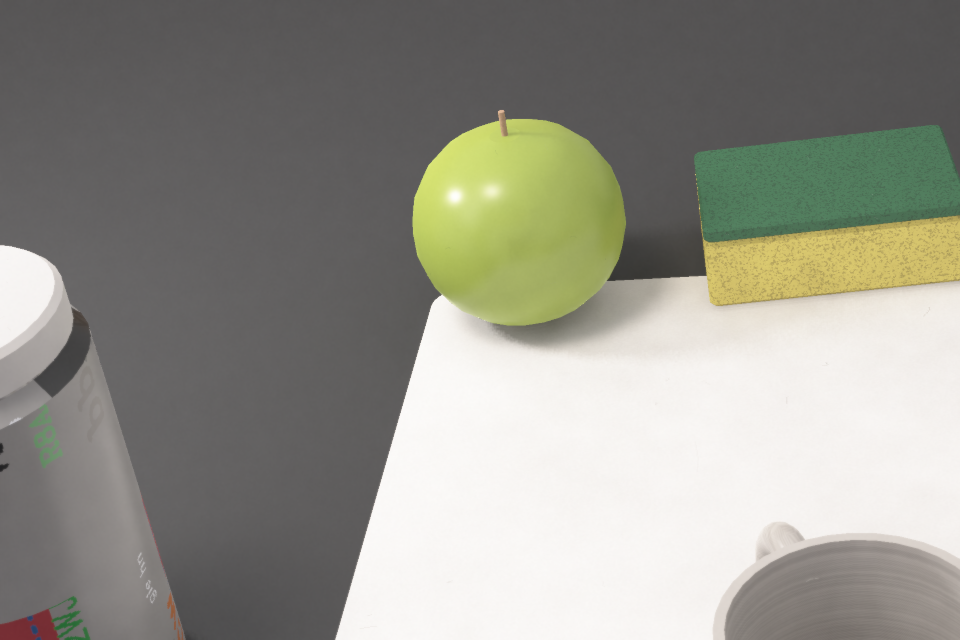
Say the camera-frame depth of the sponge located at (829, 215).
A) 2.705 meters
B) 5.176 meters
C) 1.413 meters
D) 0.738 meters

D

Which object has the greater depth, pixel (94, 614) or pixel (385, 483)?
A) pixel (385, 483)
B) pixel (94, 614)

A

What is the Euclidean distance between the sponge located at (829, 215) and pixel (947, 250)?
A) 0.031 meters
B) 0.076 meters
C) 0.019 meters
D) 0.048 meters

D

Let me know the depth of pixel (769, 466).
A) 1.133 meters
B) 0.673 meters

B

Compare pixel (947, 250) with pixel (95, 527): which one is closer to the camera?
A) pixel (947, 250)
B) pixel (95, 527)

B

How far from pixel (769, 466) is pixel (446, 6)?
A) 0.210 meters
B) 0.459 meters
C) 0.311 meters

B

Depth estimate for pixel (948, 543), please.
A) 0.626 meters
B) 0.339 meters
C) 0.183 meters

A

